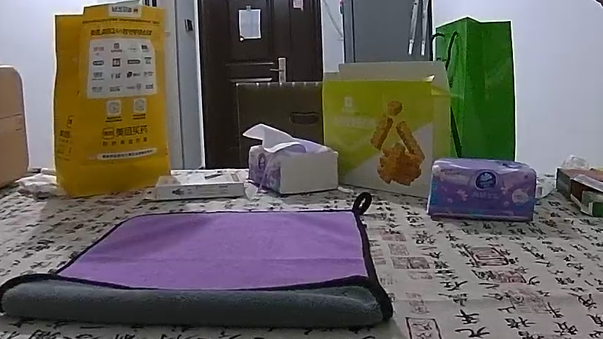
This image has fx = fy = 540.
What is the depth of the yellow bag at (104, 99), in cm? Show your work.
Actual span: about 18.6 cm
Endpoints: (53, 101), (165, 97)
Span in the image = sqrt((165 - 53)^2 + (101 - 97)^2) = 112 px
Distance from the camera = focal length * actual span / span in the image = 540 * 18.6 / 112 = 89.7 cm
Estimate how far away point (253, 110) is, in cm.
155.5
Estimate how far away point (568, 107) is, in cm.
115.0
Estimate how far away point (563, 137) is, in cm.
119.4
